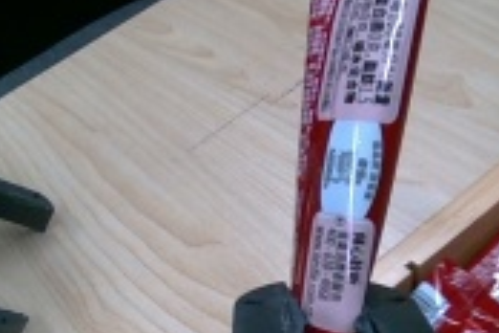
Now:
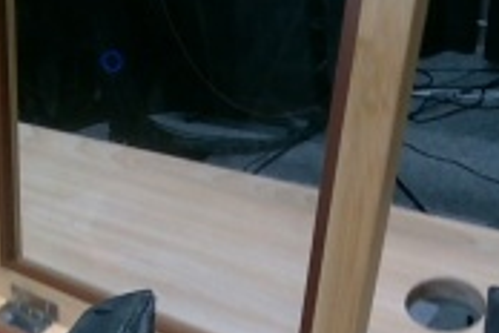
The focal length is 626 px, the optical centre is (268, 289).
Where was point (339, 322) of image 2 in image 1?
out of view
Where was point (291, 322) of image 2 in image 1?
out of view
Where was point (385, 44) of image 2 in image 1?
out of view
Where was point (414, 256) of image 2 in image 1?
out of view
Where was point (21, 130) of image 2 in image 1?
out of view
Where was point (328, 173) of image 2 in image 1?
out of view
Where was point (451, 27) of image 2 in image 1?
out of view
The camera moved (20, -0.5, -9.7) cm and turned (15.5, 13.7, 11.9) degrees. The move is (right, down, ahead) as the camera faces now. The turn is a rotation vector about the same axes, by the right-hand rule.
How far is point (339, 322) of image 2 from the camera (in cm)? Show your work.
Match in image 1: out of view, so can't triangulate
Depth ≈ 23.2 cm
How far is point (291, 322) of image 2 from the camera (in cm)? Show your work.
Match in image 1: out of view, so can't triangulate
Depth ≈ 25.7 cm
